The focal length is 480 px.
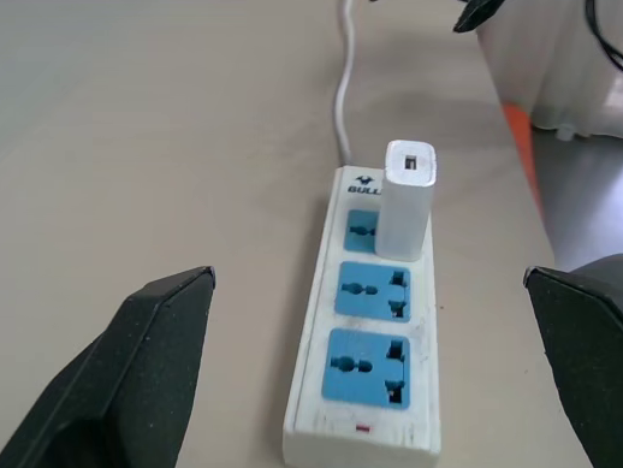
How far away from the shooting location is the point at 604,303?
0.08 meters

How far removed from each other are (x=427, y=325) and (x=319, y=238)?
0.10 meters

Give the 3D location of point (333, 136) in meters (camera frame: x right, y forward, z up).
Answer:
(0.018, 0.380, 0.077)

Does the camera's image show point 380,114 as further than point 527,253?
Yes

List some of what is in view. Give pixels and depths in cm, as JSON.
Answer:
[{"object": "power strip", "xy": [369, 354], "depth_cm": 19.1}, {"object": "white charger", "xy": [407, 200], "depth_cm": 20.9}]

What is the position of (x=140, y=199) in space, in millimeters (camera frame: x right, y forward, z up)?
(-111, 312, 23)

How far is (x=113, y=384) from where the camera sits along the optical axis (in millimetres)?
62

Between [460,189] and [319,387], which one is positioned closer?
[319,387]

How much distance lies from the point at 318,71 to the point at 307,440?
385 millimetres

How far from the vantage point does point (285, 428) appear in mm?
171

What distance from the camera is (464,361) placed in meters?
0.23

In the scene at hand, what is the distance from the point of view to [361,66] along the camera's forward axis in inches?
19.15

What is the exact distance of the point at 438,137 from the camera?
381 mm

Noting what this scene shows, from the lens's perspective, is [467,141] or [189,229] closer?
[189,229]

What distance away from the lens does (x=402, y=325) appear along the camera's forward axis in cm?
20.3

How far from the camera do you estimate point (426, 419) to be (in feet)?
0.56

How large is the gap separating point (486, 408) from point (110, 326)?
184mm

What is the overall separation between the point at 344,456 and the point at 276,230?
150mm
